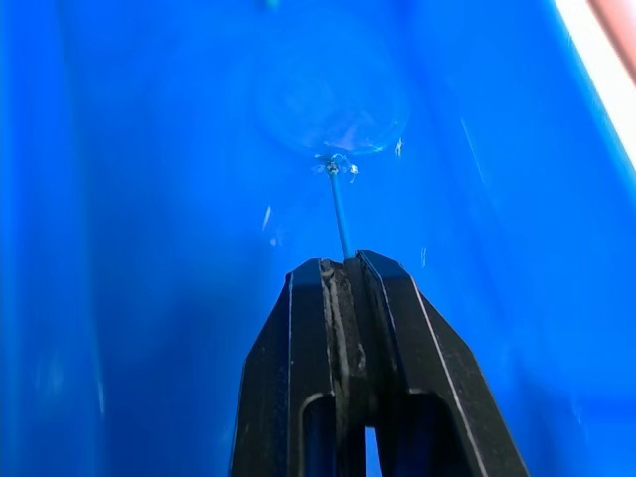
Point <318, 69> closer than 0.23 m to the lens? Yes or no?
Yes.
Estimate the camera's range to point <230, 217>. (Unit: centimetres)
Roughly 13.6 cm.
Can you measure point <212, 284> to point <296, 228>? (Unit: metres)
Roughly 0.036 m.
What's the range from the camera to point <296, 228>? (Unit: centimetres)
Roughly 14.1 cm.
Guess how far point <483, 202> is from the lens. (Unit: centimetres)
Roughly 16.8 cm.
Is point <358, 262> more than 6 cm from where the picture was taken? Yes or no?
Yes.
